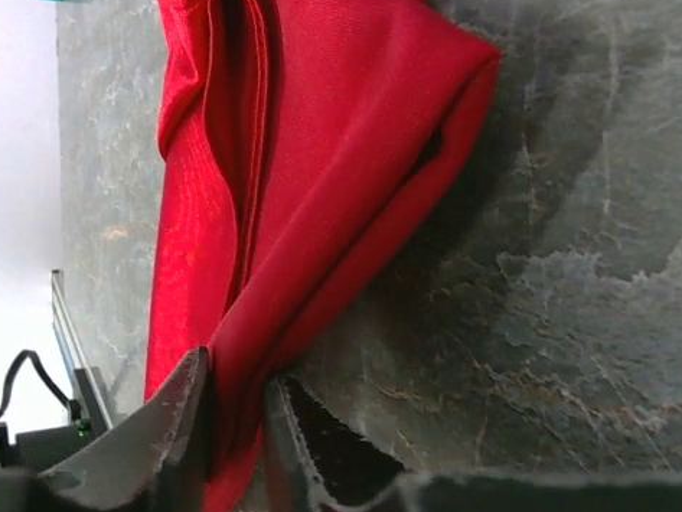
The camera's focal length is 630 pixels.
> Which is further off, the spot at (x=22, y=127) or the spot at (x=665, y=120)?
The spot at (x=22, y=127).
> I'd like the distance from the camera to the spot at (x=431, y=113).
~11.5 centimeters.
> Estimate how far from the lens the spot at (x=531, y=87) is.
~11.2 centimeters.
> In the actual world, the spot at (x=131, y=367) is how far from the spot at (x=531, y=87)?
~32.8 centimeters.
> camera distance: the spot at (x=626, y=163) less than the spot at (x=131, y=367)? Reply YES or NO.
YES.
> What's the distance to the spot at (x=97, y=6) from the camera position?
~40.1 centimeters.
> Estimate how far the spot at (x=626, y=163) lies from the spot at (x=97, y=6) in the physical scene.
~39.4 centimeters.
